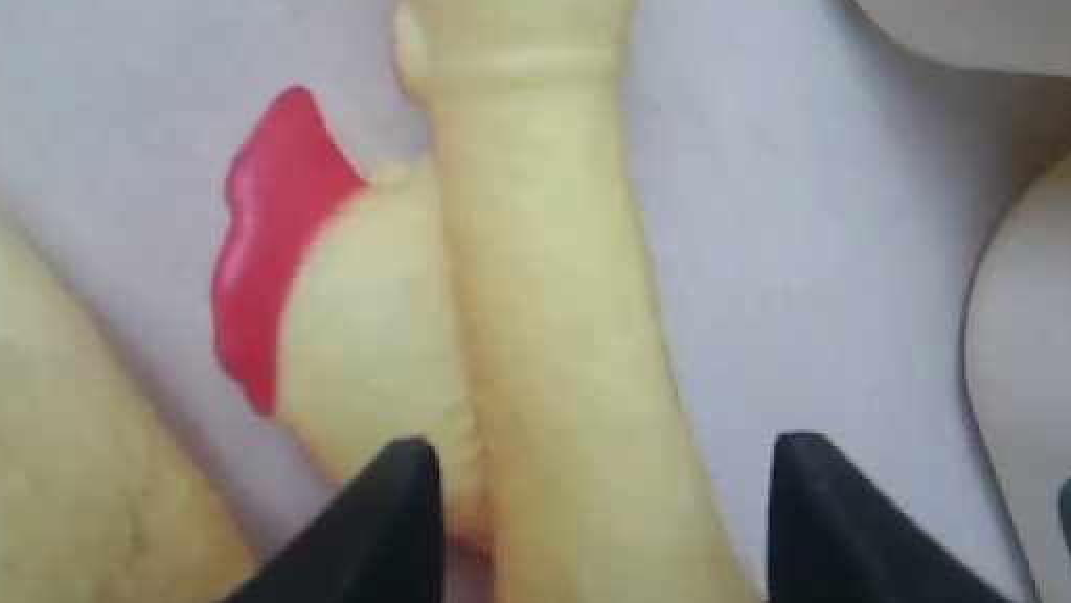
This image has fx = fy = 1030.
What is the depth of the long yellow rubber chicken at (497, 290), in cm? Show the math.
Physical size ≈ 5.9 cm
Edge pixels: (218, 334), (650, 267)
Size in pixels = sqrt((650 - 218)^2 + (334 - 267)^2) = 437 px
Depth = focal length * physical size / size in pixels = 1030 * 5.9 / 437 = 13.9 cm
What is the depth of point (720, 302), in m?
0.209
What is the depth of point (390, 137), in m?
0.169
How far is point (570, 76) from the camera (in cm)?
12.6
